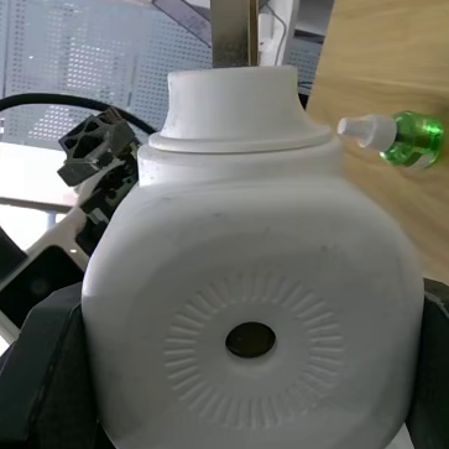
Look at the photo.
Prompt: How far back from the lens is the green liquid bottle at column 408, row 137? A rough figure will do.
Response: 15 in

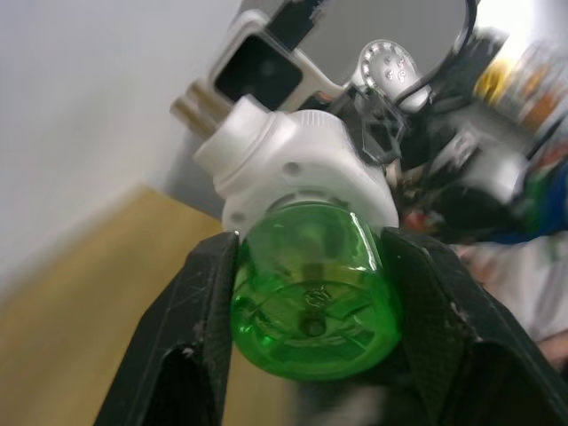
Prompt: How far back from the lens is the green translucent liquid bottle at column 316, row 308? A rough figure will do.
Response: 3 in

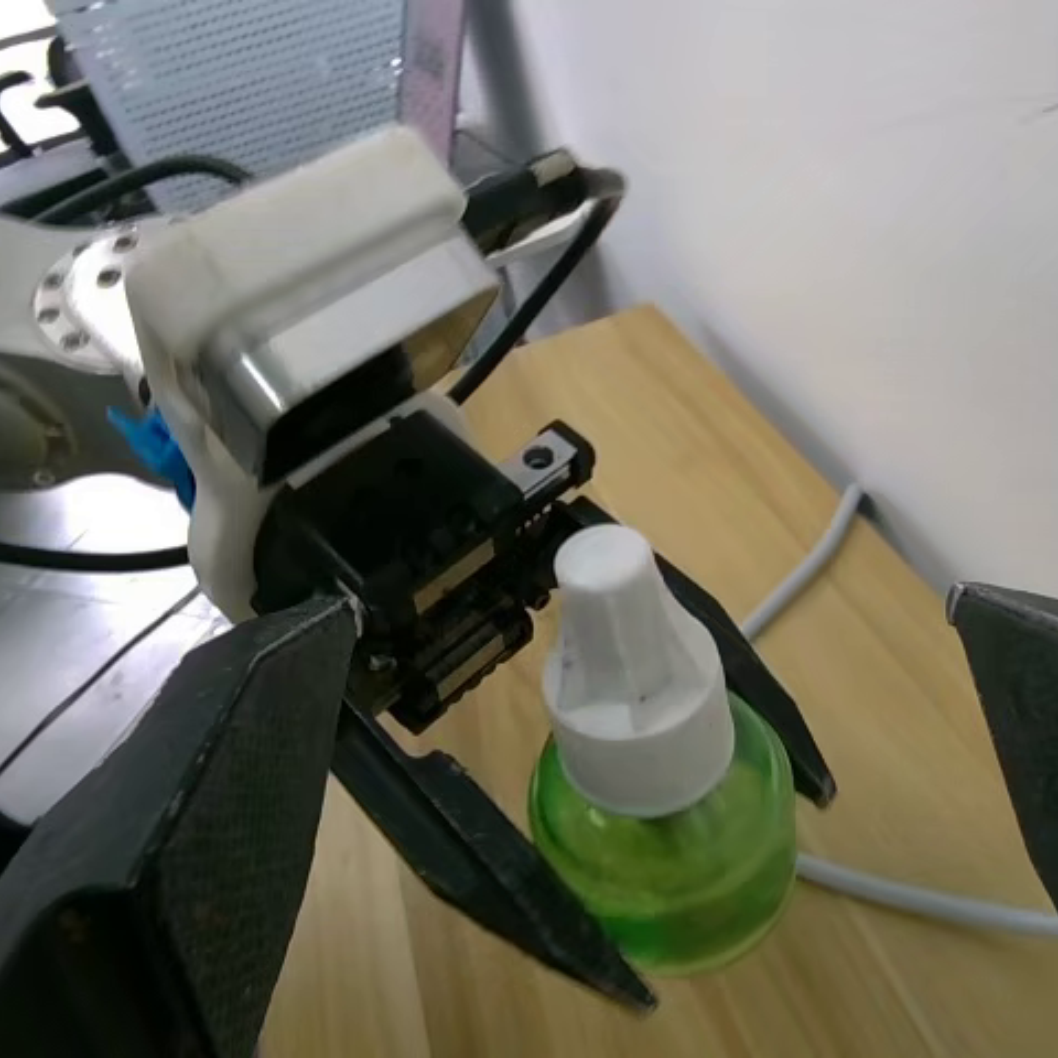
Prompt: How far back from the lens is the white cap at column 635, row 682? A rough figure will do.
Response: 5 in

